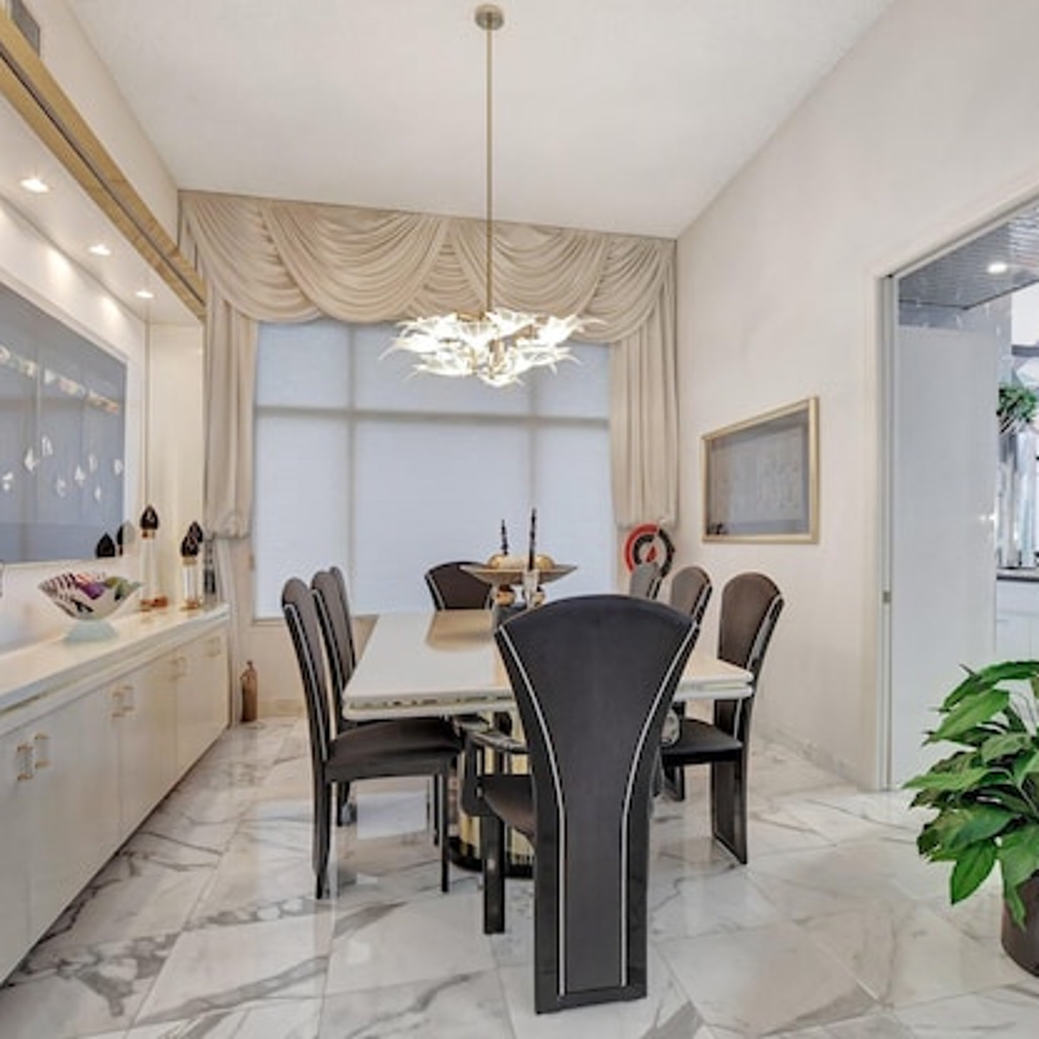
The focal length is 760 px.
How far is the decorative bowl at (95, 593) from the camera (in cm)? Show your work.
Endpoints: (38, 585), (139, 585)
Actual size ≈ 35.5 cm
Size in pixels = 139 - 38 = 101 px
Depth = focal length · actual size / size in pixels = 760 · 35.5 / 101 = 267.1 cm
